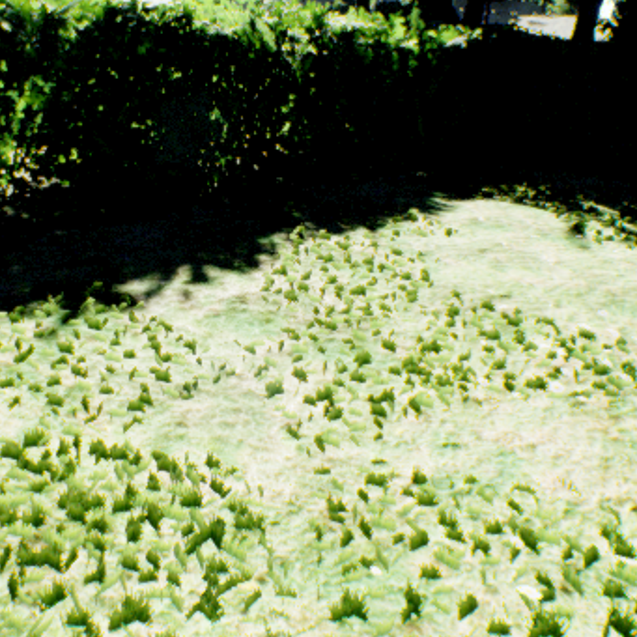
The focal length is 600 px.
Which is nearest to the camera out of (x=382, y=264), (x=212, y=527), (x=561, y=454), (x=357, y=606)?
(x=357, y=606)

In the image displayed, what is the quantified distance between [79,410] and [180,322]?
1227mm

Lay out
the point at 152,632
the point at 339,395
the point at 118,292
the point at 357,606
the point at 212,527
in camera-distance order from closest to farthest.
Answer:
the point at 152,632 < the point at 357,606 < the point at 212,527 < the point at 339,395 < the point at 118,292

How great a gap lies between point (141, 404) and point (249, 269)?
211 cm

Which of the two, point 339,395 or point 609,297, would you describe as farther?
point 609,297

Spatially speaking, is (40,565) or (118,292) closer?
(40,565)

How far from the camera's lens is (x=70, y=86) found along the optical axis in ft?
17.6

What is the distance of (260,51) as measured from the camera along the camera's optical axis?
23.1ft

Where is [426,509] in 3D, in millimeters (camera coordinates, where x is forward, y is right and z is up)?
(3222, 494, -910)

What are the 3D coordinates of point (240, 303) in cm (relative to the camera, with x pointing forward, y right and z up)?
(480, -65, 13)

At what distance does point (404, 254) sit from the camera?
20.2 ft

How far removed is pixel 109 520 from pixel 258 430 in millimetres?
1159

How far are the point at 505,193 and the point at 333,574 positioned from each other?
753 centimetres

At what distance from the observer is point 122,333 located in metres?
4.05

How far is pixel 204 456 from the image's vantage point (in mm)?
3264

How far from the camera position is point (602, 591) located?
2.85m

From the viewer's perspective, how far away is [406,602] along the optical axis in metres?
2.57

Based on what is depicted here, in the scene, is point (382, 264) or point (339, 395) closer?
point (339, 395)

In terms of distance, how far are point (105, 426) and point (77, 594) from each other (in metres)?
1.23

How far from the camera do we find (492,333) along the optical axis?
15.5 ft

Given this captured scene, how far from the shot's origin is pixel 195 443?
3.34 metres

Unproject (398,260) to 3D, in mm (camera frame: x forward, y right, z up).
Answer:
(5651, 692, 559)

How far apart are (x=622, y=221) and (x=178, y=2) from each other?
6237mm
